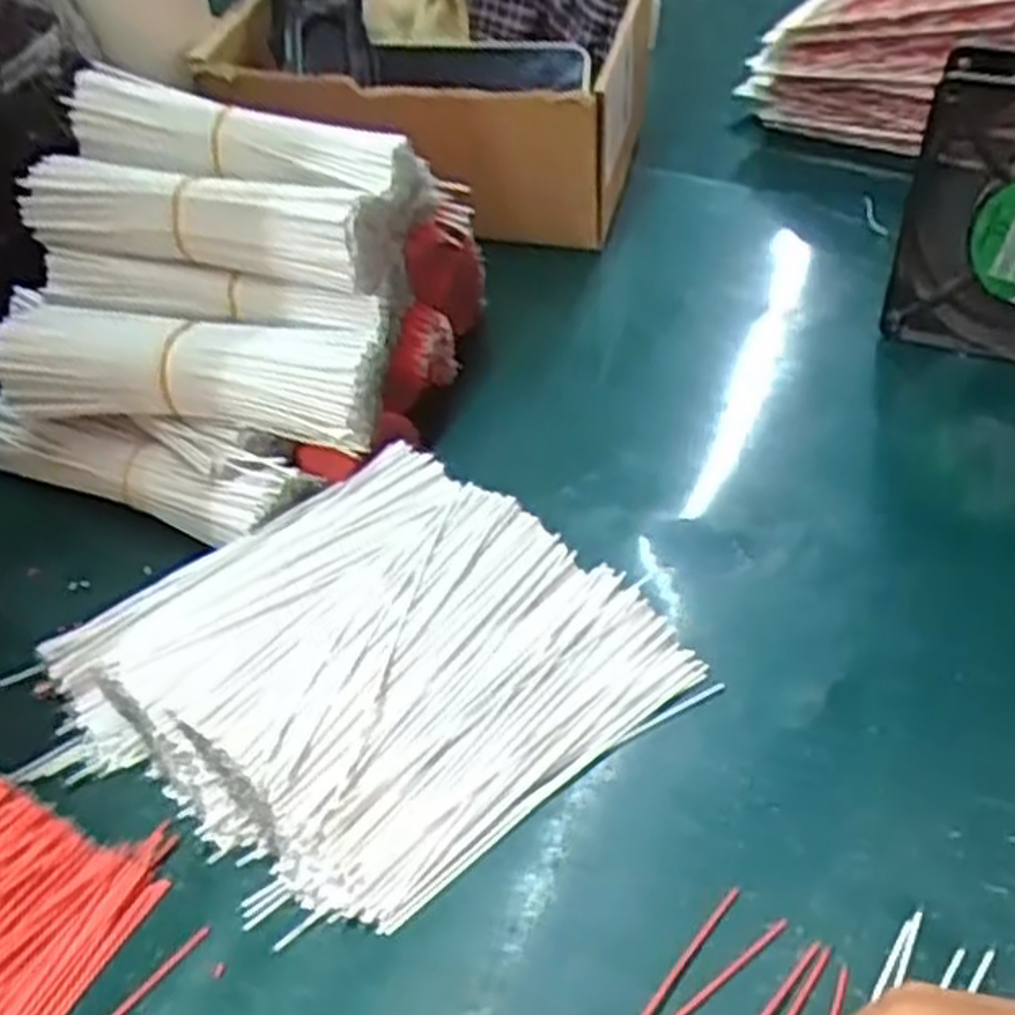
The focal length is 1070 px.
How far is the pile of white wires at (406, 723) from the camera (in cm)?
36.4
